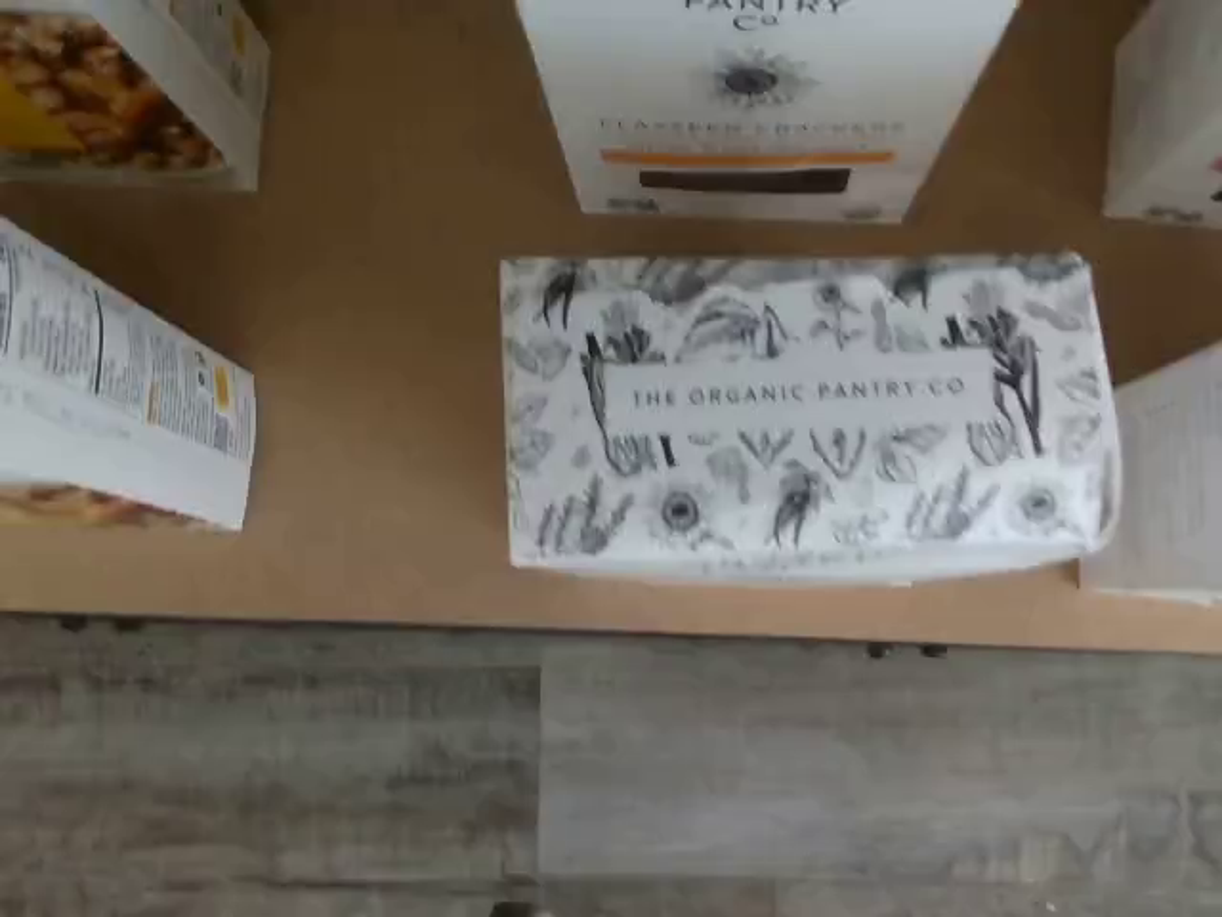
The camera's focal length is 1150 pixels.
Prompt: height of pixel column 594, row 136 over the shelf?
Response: 7.7cm

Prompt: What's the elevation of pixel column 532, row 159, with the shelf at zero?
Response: 0.0cm

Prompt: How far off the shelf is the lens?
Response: 41.5cm

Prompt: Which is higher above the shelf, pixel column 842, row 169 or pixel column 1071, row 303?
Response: pixel column 1071, row 303

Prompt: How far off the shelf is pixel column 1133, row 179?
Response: 3.2cm

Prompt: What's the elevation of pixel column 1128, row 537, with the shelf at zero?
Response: 5.0cm

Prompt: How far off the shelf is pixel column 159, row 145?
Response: 4.3cm

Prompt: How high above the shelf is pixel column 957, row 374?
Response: 19.1cm

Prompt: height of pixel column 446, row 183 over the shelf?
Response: 0.0cm

